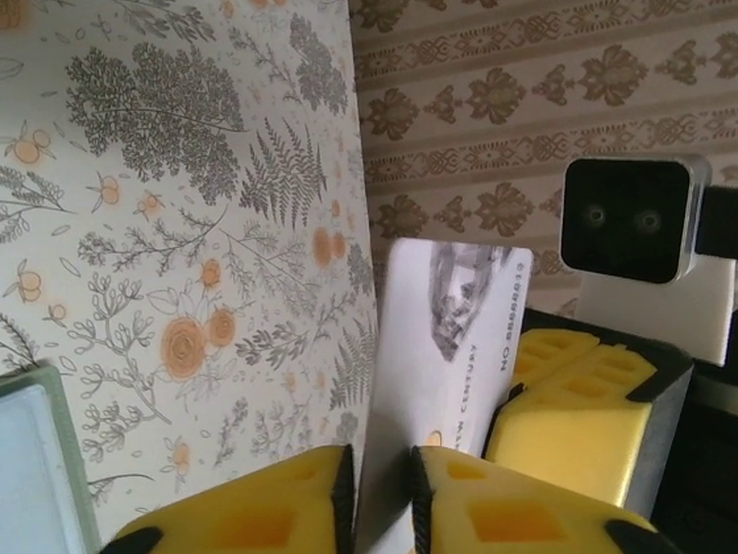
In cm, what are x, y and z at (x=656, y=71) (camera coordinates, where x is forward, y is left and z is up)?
(56.7, -32.2, 22.9)

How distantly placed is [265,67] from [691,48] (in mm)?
460

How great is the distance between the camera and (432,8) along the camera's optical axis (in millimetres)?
655

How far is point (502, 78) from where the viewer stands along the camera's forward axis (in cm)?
63.1

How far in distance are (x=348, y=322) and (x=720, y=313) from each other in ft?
1.401

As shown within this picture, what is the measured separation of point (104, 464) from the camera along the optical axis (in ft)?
0.875

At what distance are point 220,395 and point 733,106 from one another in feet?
1.937

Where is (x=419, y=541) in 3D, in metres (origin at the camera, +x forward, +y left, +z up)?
(0.087, -0.009, -0.045)

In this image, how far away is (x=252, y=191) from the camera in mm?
409

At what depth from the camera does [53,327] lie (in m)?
0.245

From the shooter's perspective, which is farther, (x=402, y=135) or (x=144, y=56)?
(x=402, y=135)

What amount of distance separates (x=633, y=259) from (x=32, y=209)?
25.7 centimetres

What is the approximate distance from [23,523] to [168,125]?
0.228m

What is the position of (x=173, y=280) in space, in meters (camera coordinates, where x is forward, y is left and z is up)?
(0.322, 0.122, -0.002)

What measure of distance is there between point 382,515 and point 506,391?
0.043m

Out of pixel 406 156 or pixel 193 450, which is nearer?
pixel 193 450

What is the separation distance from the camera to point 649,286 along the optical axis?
0.175 meters

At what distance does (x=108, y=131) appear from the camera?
0.926 ft

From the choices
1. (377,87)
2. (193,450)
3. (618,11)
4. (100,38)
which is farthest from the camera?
(377,87)

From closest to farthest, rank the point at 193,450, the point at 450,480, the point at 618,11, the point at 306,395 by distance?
the point at 450,480 < the point at 193,450 < the point at 306,395 < the point at 618,11

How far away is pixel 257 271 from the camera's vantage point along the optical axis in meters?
0.409

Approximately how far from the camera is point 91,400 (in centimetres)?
26.2

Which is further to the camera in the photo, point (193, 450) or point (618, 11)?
point (618, 11)
